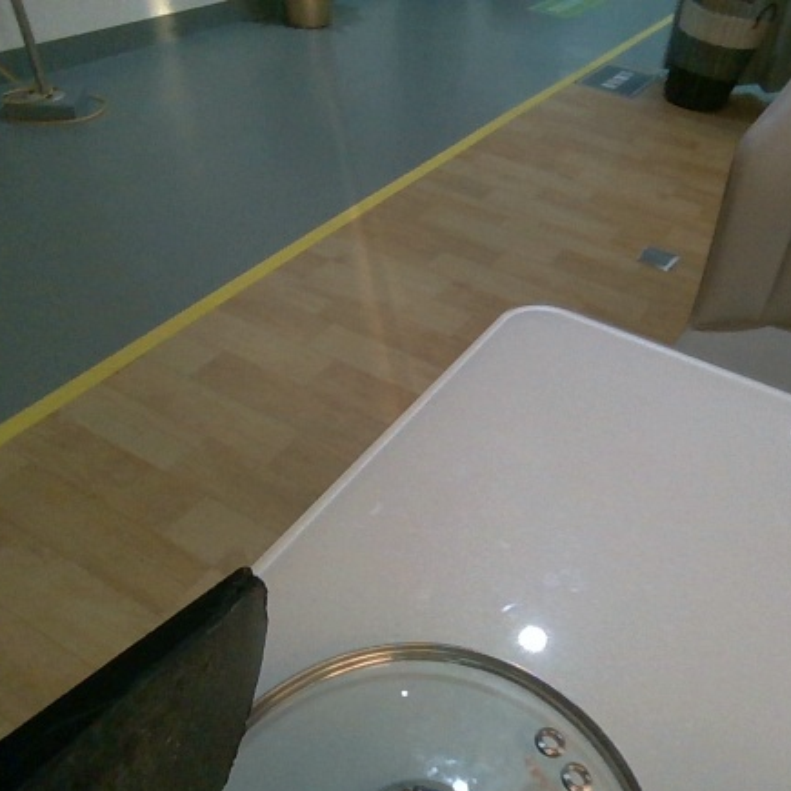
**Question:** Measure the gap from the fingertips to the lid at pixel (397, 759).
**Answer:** 314 mm

